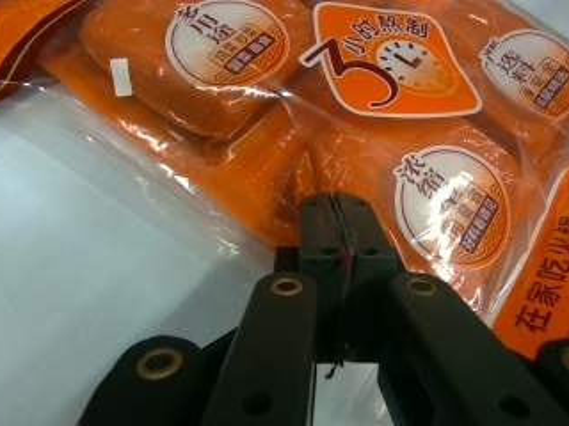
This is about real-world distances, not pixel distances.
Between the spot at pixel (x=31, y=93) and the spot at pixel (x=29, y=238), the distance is 4.8 centimeters.
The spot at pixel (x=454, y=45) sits 12.1 centimeters from the camera.
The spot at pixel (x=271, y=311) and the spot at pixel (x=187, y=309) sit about 5.2 centimeters from each other.
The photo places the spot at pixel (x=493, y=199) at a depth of 10.5 centimeters.
